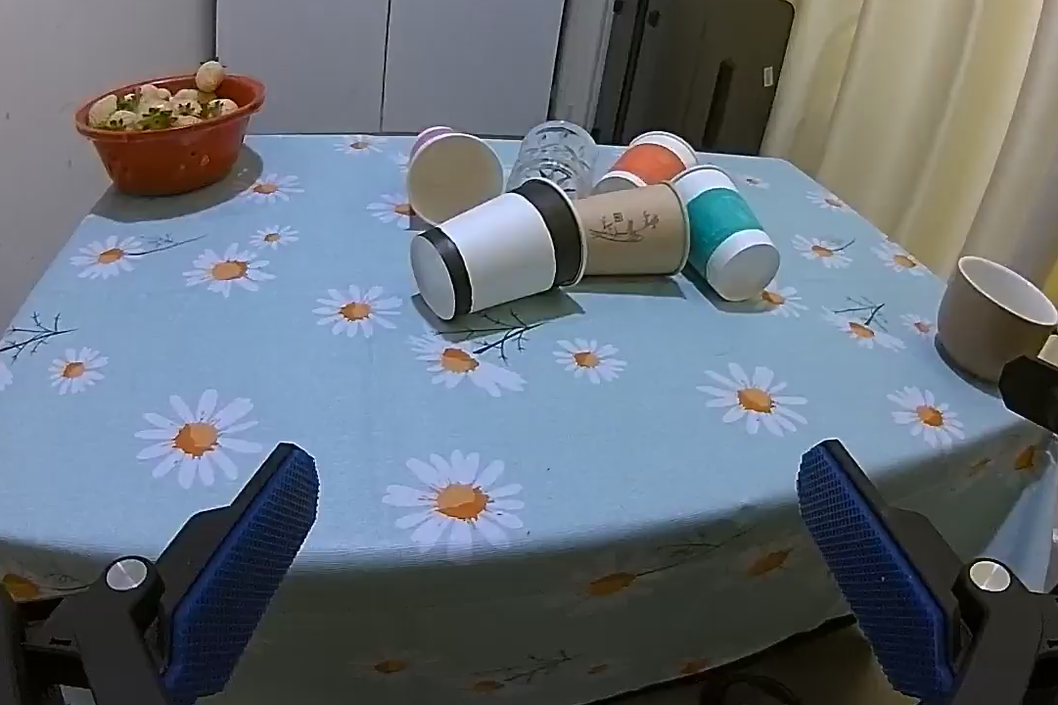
To protect a centred gripper from the beige mug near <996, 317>, on which side should a bumper pad go, right or left?
right
Quick one: tapping the beige mug to move it farther from the teal-banded cup near <735, 256>. left or right side, as seen in the image?
left
